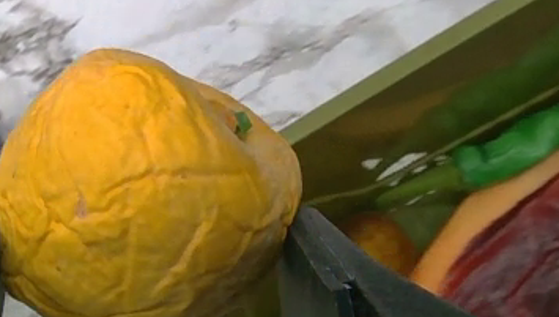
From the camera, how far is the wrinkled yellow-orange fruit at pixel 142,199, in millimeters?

Roughly 108 mm.

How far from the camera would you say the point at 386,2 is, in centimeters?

Close to 44.9 cm.

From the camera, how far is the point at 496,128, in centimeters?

35.3 cm or so.

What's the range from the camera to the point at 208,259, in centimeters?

It's 11.4 cm away.

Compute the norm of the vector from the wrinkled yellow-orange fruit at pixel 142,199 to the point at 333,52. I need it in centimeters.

Around 35.6 cm.

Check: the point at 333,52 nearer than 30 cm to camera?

no

